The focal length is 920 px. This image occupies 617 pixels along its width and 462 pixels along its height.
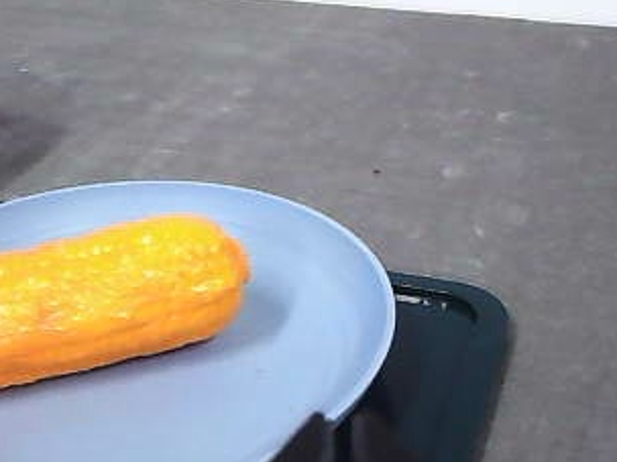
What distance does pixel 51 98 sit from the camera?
568 mm

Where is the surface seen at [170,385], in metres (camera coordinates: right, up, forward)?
(-0.048, -0.054, 0.324)

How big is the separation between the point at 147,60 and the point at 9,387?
13.75 inches

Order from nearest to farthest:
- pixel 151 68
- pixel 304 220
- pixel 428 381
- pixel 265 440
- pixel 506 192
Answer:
1. pixel 265 440
2. pixel 428 381
3. pixel 304 220
4. pixel 506 192
5. pixel 151 68

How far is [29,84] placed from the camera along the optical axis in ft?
1.93

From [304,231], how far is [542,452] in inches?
5.27

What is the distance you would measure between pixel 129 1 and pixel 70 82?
173 millimetres

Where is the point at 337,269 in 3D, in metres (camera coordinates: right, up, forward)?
(0.011, -0.015, 0.363)

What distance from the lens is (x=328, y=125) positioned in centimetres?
53.0

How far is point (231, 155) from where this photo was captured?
498mm

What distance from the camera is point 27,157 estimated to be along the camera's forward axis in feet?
1.63

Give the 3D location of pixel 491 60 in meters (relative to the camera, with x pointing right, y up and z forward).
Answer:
(0.125, 0.117, 0.621)

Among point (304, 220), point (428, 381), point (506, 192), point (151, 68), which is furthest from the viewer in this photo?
point (151, 68)

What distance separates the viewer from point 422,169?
1.574ft

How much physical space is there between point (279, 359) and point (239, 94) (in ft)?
0.90

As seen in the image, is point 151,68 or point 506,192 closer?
point 506,192

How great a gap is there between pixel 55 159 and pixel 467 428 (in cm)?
28.6

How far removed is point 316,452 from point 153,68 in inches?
21.02

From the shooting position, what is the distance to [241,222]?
39.9cm

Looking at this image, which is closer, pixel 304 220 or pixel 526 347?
pixel 526 347

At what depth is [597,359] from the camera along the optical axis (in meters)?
0.34

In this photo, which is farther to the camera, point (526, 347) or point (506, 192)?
point (506, 192)

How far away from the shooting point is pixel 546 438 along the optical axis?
30.9cm
